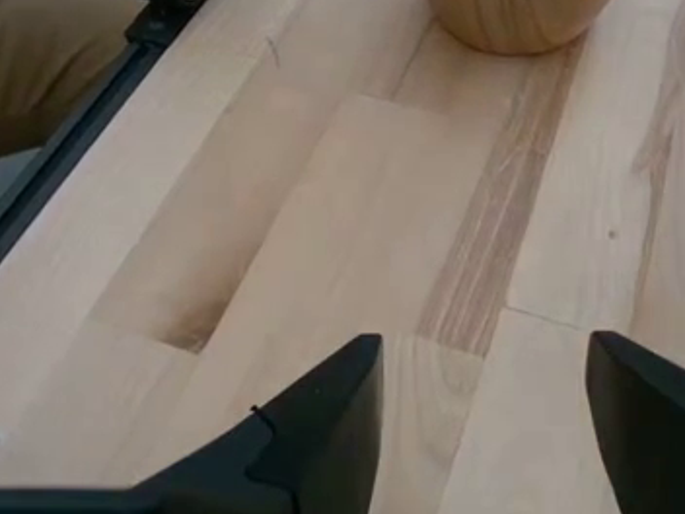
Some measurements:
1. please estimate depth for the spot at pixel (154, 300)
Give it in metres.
About 0.240 metres.
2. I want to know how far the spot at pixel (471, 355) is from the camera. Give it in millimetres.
About 214 millimetres.
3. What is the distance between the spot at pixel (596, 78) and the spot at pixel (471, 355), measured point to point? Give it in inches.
About 5.7 inches.
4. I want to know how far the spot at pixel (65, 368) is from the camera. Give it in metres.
About 0.230 metres.
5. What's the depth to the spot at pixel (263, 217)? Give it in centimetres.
About 25.3 centimetres.
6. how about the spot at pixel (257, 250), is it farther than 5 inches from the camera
Yep.
